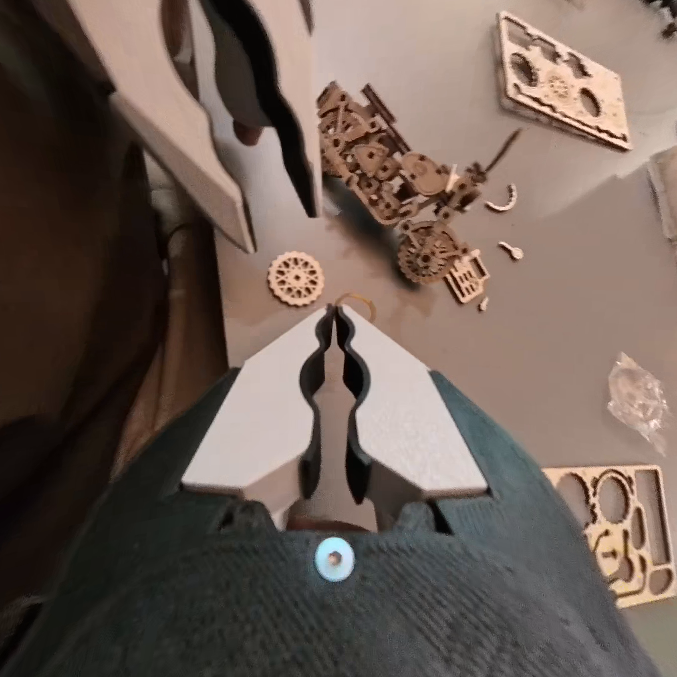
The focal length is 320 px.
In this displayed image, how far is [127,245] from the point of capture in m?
0.17

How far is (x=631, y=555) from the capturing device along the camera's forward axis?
9.09 inches

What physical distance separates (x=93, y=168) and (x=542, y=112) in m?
0.34

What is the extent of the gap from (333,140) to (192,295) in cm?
13.0

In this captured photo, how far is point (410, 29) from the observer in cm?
25.3

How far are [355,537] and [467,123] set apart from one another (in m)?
0.31

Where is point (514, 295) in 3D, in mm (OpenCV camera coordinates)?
(132, -32, 243)

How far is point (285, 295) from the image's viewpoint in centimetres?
18.2

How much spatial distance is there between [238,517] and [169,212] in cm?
22.6

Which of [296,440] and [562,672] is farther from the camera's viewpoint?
[296,440]

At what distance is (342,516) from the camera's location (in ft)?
0.57

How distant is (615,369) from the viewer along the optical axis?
263mm

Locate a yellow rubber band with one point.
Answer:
[361, 305]

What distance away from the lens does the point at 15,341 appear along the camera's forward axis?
0.389 feet

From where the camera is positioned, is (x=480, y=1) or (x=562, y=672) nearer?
(x=562, y=672)

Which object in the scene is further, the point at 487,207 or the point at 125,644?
the point at 487,207

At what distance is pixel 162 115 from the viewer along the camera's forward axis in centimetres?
9.9

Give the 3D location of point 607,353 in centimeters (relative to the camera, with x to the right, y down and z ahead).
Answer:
(22.0, 1.2, 26.5)
